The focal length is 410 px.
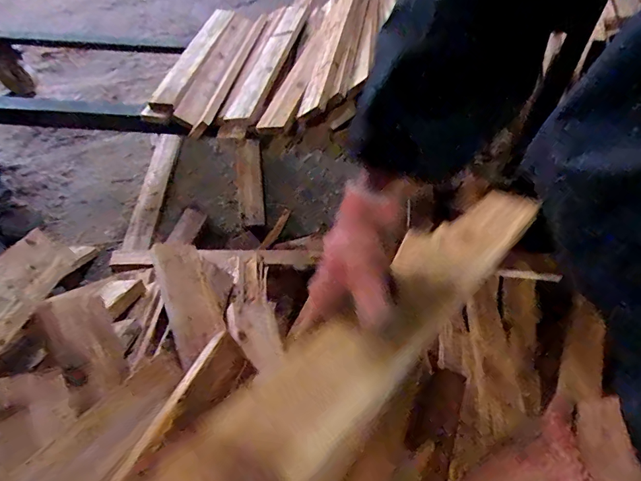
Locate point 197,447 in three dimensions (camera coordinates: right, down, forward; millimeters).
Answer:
(-69, 117, 231)

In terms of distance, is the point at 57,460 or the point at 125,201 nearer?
the point at 57,460

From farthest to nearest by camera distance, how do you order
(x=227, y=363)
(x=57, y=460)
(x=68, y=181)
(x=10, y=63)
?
(x=10, y=63) → (x=68, y=181) → (x=227, y=363) → (x=57, y=460)

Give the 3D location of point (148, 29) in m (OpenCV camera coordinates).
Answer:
(-0.641, -0.789, 1.559)

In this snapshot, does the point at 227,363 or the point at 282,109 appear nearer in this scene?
the point at 227,363

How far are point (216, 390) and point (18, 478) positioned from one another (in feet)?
0.531

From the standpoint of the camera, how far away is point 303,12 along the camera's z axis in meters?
1.118

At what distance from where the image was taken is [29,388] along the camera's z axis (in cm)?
34.8

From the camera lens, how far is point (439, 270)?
37.4 centimetres

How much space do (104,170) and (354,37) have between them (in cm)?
72.0

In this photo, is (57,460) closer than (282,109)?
Yes

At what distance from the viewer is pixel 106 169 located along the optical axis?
1098mm

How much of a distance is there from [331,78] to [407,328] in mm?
627

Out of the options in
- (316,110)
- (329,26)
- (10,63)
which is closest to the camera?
(316,110)

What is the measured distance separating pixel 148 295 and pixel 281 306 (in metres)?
0.260

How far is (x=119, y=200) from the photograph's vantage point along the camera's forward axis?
3.343 ft

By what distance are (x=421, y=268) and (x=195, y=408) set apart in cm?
24.7

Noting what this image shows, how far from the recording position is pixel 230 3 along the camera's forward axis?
6.015ft

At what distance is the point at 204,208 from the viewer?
1.008 metres

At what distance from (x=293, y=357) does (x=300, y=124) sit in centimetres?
58.7

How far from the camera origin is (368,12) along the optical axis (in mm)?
935

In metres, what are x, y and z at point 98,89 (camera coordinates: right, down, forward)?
(-0.697, -0.473, 1.308)

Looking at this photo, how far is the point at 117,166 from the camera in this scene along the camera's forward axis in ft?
3.636
